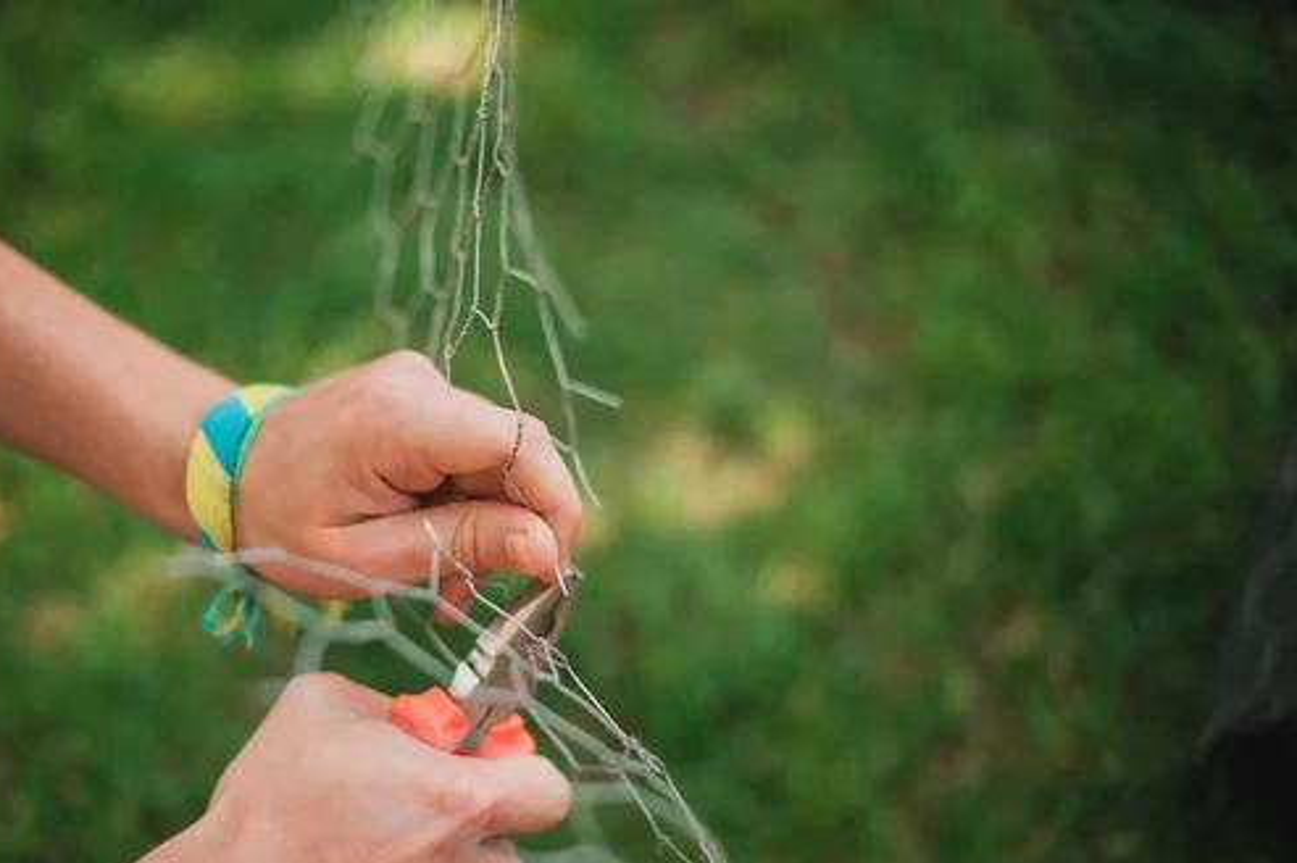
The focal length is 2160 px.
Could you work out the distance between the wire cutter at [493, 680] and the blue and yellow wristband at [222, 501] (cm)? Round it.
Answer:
11 cm.
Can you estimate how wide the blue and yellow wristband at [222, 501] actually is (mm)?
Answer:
15 mm.
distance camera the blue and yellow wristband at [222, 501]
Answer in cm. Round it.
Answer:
66 cm.
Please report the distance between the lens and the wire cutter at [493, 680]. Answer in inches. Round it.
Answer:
25 in.
